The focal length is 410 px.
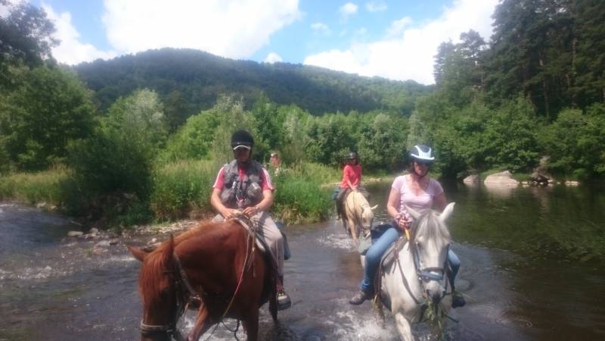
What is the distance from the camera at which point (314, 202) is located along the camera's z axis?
56.9 ft

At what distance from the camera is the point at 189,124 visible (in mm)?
64562

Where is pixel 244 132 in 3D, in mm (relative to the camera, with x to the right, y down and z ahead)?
(-761, -492, 5363)

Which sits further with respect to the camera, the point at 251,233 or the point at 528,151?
the point at 528,151

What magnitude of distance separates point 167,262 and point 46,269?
8530 millimetres

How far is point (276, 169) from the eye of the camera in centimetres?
1784

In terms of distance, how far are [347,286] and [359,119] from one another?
6301 cm

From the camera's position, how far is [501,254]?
11125mm

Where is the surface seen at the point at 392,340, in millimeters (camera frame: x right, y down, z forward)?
(1308, 2458, 5902)

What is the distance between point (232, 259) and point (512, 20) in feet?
186

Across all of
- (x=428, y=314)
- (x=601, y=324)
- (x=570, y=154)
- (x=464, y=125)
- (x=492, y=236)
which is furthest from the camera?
(x=464, y=125)

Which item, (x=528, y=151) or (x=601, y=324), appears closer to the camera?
(x=601, y=324)

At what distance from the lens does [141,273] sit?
11.0 ft

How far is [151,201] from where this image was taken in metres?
16.5

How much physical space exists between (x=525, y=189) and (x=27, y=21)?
3431 centimetres

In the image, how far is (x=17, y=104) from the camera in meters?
35.0

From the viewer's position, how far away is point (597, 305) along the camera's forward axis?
718cm

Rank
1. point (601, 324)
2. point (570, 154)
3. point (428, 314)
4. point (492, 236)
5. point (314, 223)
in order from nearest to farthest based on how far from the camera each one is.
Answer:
point (428, 314) → point (601, 324) → point (492, 236) → point (314, 223) → point (570, 154)

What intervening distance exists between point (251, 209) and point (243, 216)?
15cm

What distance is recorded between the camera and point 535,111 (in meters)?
50.0

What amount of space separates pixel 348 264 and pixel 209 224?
22.2ft

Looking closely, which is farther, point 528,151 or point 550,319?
point 528,151

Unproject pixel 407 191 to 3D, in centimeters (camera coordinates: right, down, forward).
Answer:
(138, 27, 532)
